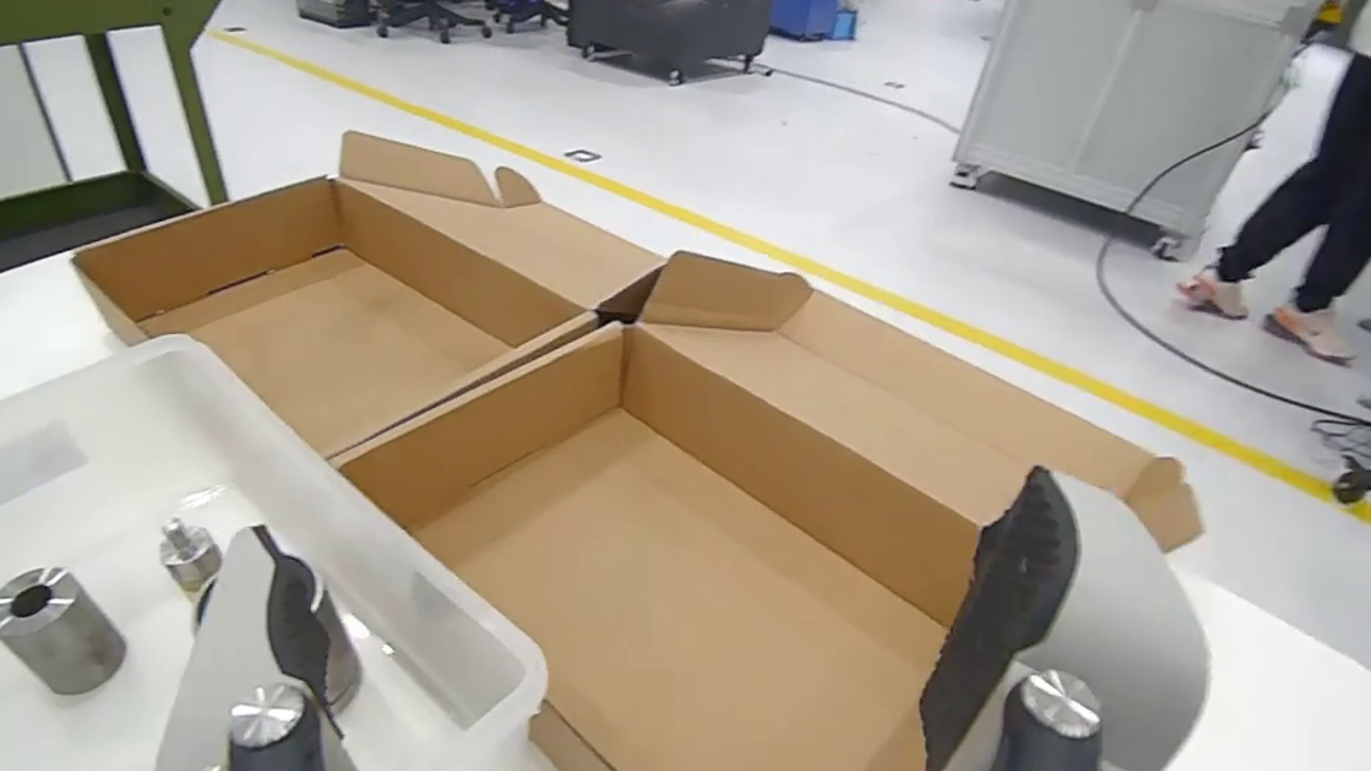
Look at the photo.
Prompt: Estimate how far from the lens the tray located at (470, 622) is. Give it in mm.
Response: 265 mm

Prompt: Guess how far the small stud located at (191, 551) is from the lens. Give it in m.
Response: 0.326 m

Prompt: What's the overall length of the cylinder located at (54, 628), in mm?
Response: 61 mm

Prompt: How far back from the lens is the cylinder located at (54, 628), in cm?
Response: 29.1 cm

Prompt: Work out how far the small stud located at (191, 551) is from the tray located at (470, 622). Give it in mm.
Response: 168 mm

